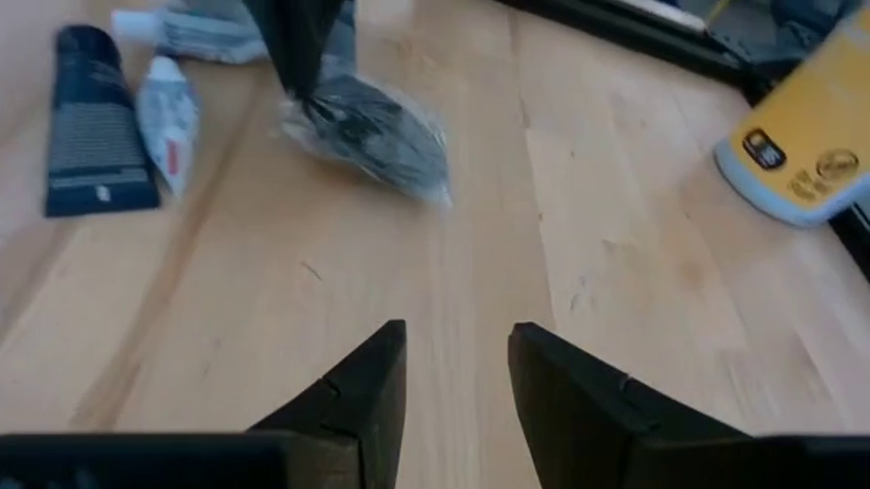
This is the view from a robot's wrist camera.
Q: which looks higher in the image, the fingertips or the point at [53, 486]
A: the fingertips
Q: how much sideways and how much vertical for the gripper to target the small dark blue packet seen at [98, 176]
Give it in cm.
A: left by 15.3; up by 1.7
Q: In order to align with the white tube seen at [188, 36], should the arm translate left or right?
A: left
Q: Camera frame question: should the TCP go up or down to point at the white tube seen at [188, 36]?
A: up
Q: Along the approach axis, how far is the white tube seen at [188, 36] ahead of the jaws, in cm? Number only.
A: 20.9
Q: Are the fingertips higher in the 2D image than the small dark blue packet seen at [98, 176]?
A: no
